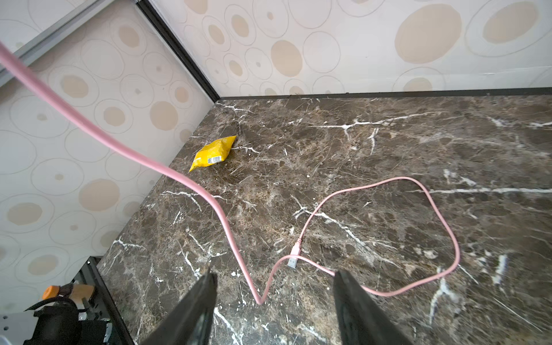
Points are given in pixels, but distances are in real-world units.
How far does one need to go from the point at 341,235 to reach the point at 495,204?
0.222m

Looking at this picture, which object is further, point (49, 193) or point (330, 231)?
point (49, 193)

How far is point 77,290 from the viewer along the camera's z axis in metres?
0.514

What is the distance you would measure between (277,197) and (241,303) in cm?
20.9

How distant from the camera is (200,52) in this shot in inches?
28.65

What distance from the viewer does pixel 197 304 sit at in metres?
0.073

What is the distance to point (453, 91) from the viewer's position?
41.0 cm

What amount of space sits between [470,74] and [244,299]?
0.612 meters

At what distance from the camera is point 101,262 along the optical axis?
24.21 inches

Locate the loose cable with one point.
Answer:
(418, 182)

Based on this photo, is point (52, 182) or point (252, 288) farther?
point (52, 182)

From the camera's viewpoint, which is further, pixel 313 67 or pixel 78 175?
pixel 78 175

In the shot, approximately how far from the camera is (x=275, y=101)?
2.158 feet

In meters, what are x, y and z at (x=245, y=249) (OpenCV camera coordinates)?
(-0.067, 0.160, 0.417)

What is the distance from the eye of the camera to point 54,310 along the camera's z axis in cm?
38.2

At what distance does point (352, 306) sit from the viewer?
7.2 centimetres

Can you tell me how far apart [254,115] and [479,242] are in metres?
0.599

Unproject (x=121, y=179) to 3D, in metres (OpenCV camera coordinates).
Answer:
(-0.552, 0.031, 0.688)
